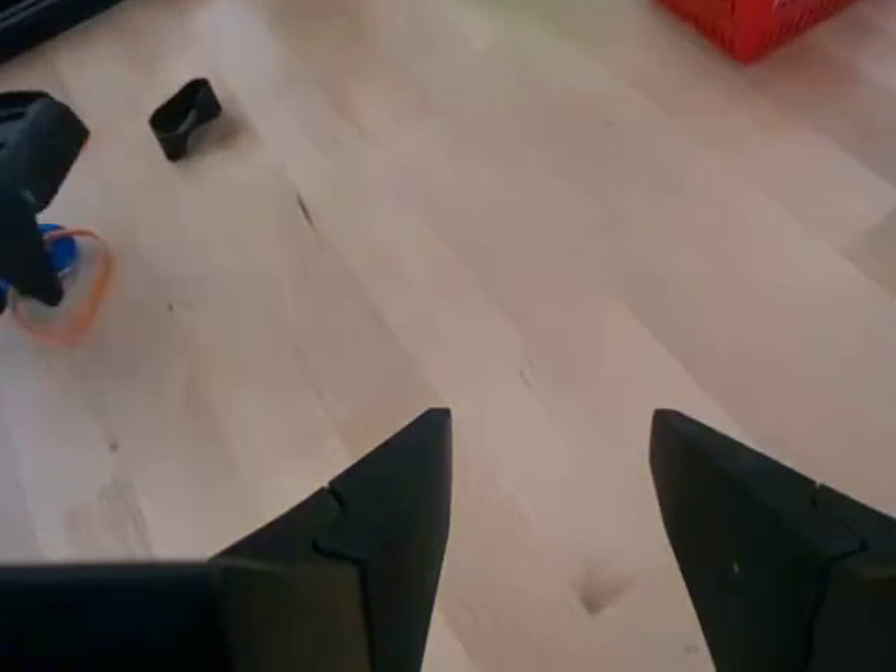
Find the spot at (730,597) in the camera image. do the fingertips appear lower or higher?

higher

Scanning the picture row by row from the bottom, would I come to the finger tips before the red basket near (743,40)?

yes

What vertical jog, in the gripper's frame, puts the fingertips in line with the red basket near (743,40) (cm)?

up by 8.9

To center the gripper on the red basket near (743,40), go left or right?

right

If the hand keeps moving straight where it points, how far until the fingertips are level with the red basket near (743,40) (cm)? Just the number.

25.9

